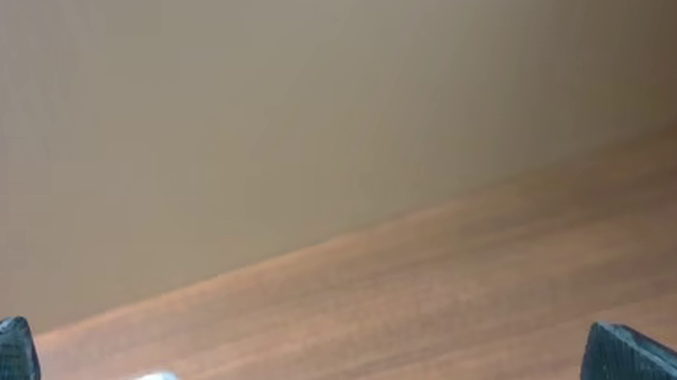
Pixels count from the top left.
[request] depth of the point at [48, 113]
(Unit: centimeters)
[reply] 58.4 centimeters
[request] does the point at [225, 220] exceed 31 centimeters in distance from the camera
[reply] Yep
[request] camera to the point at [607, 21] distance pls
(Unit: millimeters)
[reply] 607 millimeters
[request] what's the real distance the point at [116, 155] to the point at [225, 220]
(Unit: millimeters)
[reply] 140 millimeters
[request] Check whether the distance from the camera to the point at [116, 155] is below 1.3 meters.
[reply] Yep
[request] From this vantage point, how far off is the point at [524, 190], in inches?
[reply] 25.0 inches
